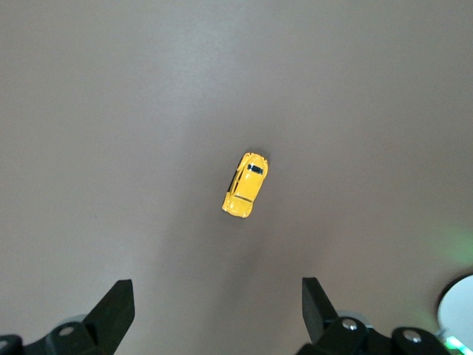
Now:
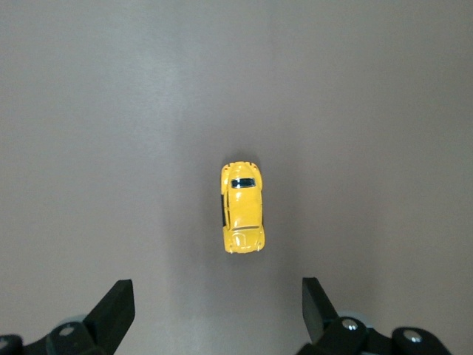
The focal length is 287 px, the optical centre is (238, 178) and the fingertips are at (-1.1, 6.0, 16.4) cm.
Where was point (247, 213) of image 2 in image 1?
[248, 189]
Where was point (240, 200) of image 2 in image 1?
[248, 179]
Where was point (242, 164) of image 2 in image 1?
[259, 157]
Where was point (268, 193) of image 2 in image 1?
[266, 183]
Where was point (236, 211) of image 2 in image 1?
[242, 185]
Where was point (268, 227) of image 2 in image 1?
[256, 205]
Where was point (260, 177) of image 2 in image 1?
[267, 170]
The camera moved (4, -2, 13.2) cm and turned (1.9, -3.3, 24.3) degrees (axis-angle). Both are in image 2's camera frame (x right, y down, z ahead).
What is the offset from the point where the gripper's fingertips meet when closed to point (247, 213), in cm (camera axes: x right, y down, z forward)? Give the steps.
Same point in image 1: (248, 189)
Lens distortion: small
Corrected for the turn = (248, 189) rotated by (-1.9, 3.3, -24.3) degrees = (270, 190)
Parallax in x = 270 - 247 = 23 px
Pixels from centre = 270 - 238 = 32 px
Depth = (focal length · move right - pixels from centre · move ahead) / parallax = (287 · 4 - 32 · 13.2) / 23 = (1148 - 422.4) / 23 = 725.6 / 23 = 31.5 cm
Right of the camera = (x - centre x) · depth / focal length = (247 - 238) · 31.5 / 287 = 1.0 cm
Down from the camera = (y - centre y) · depth / focal length = (213 - 178) · 31.5 / 287 = 3.8 cm
From the fingertips = (right, down, depth) - fingertips = (1.0, 3.8, 31.5) - (-1.1, 6.0, 16.4) = (2.1, -2.2, 15.1) cm
Between the fingers? no
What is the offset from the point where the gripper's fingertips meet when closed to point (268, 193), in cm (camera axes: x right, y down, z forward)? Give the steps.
Same point in image 1: (266, 183)
Lens distortion: small
Corrected for the turn = (266, 183) rotated by (-1.9, 3.3, -24.3) degrees = (284, 177)
Parallax in x = 284 - 268 = 16 px
Pixels from centre = 284 - 238 = 46 px
Depth = (focal length · move right - pixels from centre · move ahead) / parallax = (287 · 4 - 46 · 13.2) / 16 = (1148 - 607.2) / 16 = 540.8 / 16 = 33.8 cm
Right of the camera = (x - centre x) · depth / focal length = (268 - 238) · 33.8 / 287 = 3.5 cm
Down from the camera = (y - centre y) · depth / focal length = (193 - 178) · 33.8 / 287 = 1.8 cm
From the fingertips = (right, down, depth) - fingertips = (3.5, 1.8, 33.8) - (-1.1, 6.0, 16.4) = (4.6, -4.2, 17.4) cm
Between the fingers? no
